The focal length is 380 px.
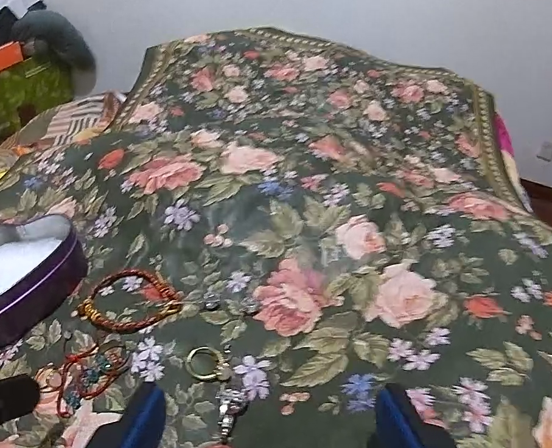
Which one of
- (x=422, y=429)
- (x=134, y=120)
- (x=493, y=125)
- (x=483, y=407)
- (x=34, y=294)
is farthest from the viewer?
(x=493, y=125)

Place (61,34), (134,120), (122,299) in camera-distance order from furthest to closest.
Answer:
(61,34), (134,120), (122,299)

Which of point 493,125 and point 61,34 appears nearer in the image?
point 493,125

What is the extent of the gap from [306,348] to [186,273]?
9.9 centimetres

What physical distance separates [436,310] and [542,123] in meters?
1.68

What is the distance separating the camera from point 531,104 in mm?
1305

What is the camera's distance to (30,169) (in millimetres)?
352

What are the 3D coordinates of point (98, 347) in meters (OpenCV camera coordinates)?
(-0.103, 0.068, 0.192)

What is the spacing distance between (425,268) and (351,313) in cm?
5.3

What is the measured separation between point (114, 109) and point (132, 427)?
1.08 m

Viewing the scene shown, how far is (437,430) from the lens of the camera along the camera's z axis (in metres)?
0.08

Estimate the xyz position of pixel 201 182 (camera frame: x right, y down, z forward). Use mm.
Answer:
(-59, -35, 298)

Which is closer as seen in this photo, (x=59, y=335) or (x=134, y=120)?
(x=59, y=335)

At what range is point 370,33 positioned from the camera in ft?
4.34

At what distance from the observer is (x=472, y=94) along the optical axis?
2.331ft

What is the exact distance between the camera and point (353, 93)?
0.67 metres

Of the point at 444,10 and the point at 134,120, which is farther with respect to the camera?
the point at 444,10

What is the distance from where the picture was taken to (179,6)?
53.53 inches

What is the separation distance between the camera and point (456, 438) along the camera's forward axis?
106 mm

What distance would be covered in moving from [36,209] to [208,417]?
0.886 feet

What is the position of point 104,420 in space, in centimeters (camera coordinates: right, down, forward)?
(-8.5, 9.3, 15.2)

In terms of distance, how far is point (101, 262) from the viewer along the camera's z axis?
254 millimetres

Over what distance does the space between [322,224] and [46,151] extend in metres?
0.35
